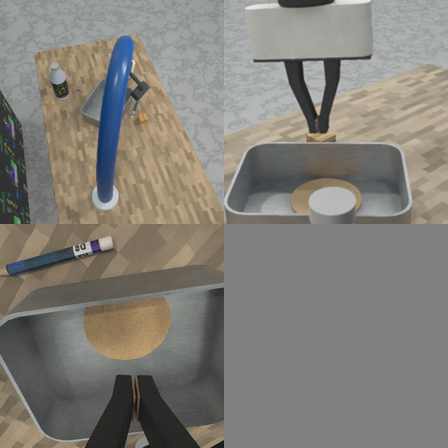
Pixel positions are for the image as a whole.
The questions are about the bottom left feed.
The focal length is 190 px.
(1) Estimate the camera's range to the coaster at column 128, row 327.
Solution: Depth: 0.193 m.
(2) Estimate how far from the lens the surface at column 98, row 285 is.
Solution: Roughly 0.154 m from the viewpoint.
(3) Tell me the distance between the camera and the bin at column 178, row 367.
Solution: It's 0.228 m away.
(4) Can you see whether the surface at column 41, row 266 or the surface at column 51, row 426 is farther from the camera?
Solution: The surface at column 51, row 426 is the more distant one.
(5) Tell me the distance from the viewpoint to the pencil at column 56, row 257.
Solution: Estimated at 0.155 m.
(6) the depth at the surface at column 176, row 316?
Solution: Looks like 0.193 m.
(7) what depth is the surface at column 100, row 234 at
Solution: It's 0.155 m away.
